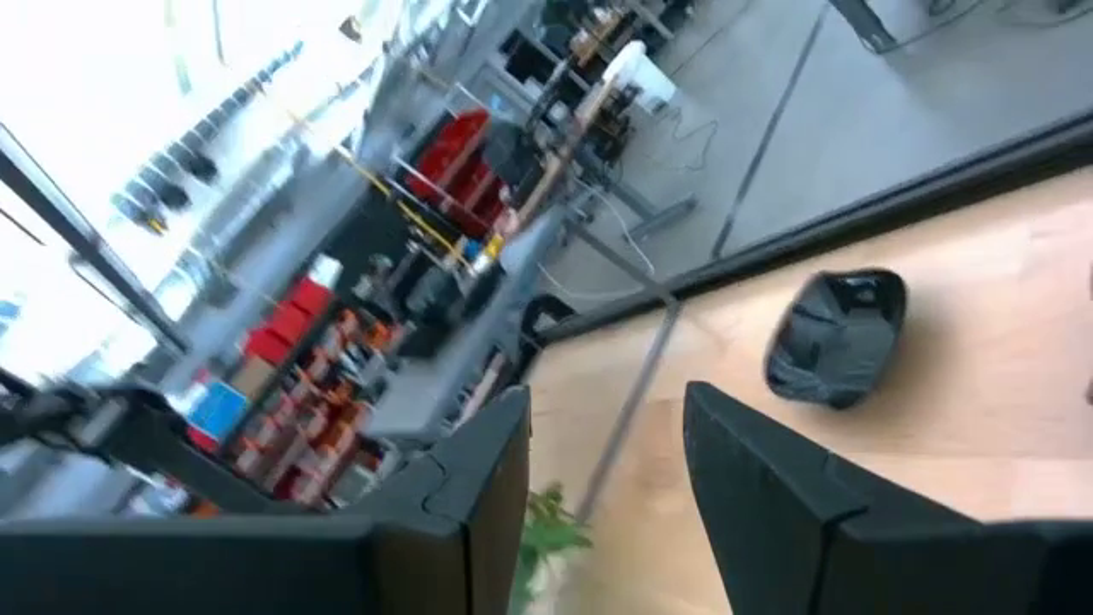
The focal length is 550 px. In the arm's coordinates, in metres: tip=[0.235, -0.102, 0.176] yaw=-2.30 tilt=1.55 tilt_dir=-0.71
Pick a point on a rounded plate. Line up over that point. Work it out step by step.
Rounded plate: at (837, 335)
Where the gripper would land: below the picture
Offset right in the picture ≈ 0.034 m
Offset up in the picture ≈ 0.179 m
Picture right, in the arm's axes = (cos(yaw), sin(yaw)) = (cos(-2.30), sin(-2.30)) = (-0.666, -0.746)
Picture up, in the arm's axes = (-sin(yaw), cos(yaw)) = (0.746, -0.666)
Move = offset right × picture right + offset up × picture up = 0.034 × (-0.666, -0.746) + 0.179 × (0.746, -0.666) = (0.111, -0.145) m
Target = tip + move = (0.235, -0.102) + (0.111, -0.145) = (0.346, -0.247) m
Length of the move = √(0.111² + (-0.145)²) = 0.183 m
Lined up before the move (within 0.02 m)? 0.183 ≥ 0.02, so no
